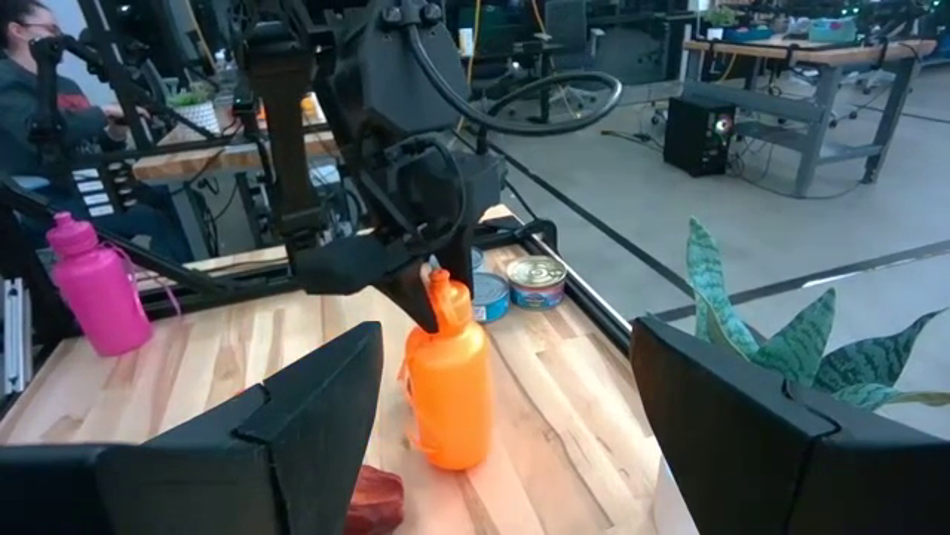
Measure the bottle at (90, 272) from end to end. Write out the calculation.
Physical span ≈ 19.7 cm
Opposite edges: (58, 214), (134, 349)
Apparent span = √((134 - 58)² + (349 - 214)²) = 155 px
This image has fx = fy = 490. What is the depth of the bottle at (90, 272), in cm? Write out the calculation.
Distance = focal length · physical span / apparent span = 490 · 19.7 / 155 = 62.3 cm
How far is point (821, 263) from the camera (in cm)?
237.0
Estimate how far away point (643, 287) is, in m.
2.299
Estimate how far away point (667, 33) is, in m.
5.222
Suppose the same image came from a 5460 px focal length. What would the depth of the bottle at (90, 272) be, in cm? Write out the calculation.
Distance = focal length · physical span / apparent span = 5460 · 19.7 / 155 = 693.9 cm
